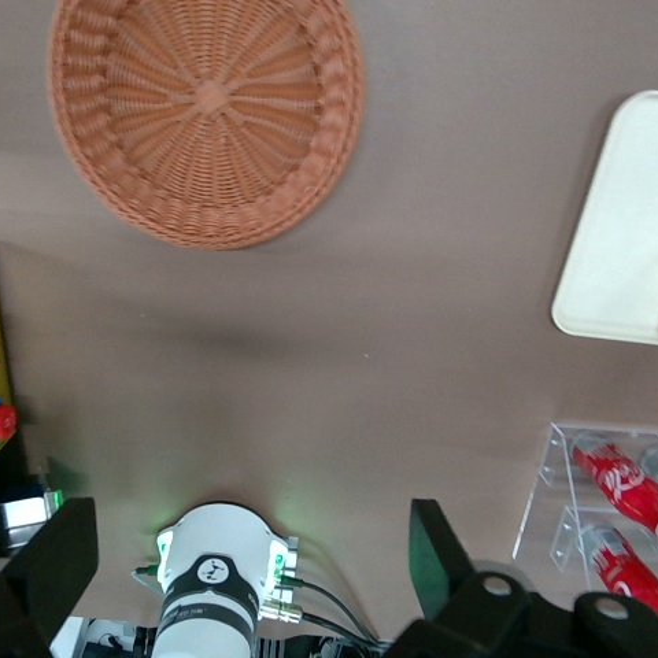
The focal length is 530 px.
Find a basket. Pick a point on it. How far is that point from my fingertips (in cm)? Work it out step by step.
Where the fingertips would meet: pixel (257, 506), depth ~ 16.3 cm
Basket: pixel (209, 115), depth ~ 54.5 cm
Ahead = object depth - fingertip depth = 54.5 - 16.3 = 38.2 cm
Right of the fingertips ~ -7.8 cm
Down from the fingertips ~ -27.9 cm
Total distance = sqrt(ahead**2 + right**2 + down**2) = sqrt(38.2**2 + (-7.8)**2 + (-27.9)**2) = 47.9 cm
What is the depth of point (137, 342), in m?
0.658
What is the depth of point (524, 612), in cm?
9.8
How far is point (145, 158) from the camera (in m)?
0.561
